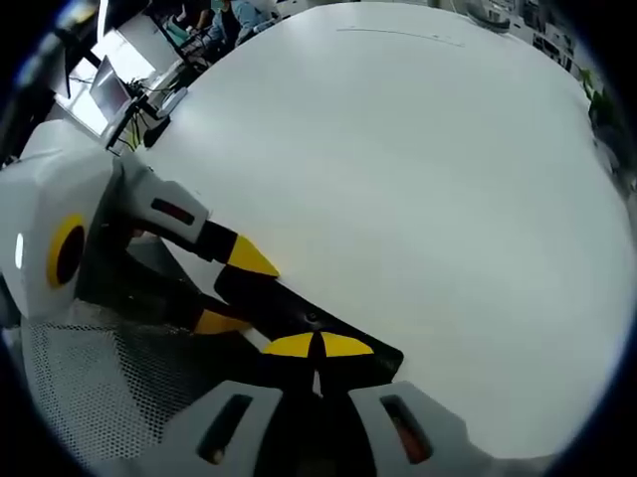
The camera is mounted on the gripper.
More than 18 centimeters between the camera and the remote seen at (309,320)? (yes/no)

no

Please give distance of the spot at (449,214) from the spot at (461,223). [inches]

0.5 inches

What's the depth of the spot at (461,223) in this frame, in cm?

13.2 centimeters

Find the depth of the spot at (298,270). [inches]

6.2 inches

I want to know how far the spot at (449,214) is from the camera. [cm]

13.7 centimeters

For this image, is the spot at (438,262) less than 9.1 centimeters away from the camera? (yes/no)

no

